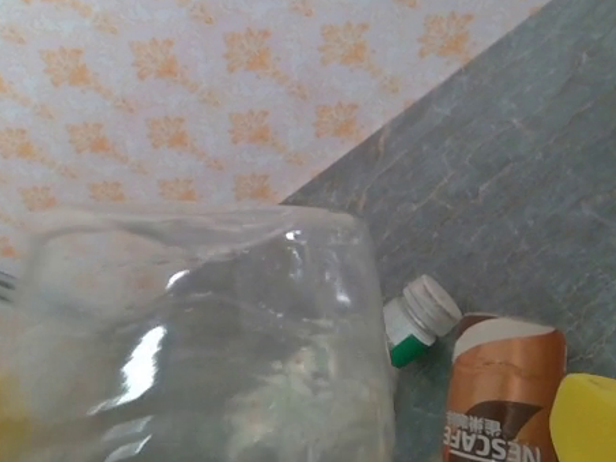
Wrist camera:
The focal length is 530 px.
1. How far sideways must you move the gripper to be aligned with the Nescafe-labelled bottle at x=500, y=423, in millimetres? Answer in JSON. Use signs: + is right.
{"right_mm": 107}
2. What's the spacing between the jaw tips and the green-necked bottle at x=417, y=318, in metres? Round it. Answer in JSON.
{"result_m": 0.28}
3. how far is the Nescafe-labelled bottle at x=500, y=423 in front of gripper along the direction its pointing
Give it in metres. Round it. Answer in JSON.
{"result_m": 0.12}
